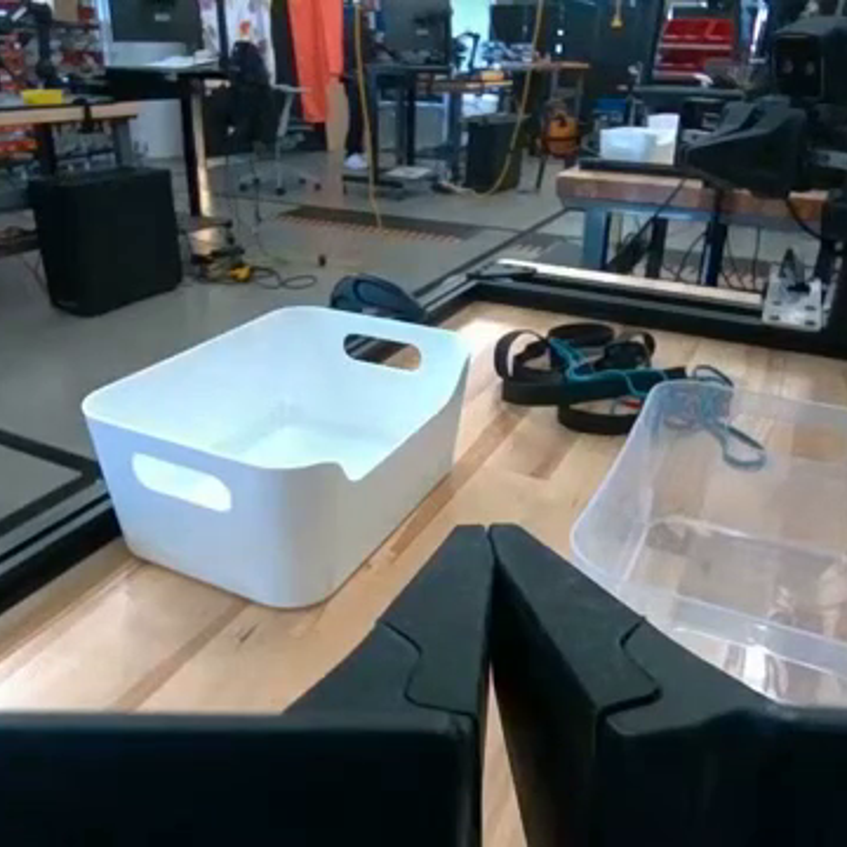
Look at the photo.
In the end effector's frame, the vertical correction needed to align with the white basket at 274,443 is 12.1 cm down.
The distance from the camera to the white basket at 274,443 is 49.4 cm.
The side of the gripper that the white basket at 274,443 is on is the left.
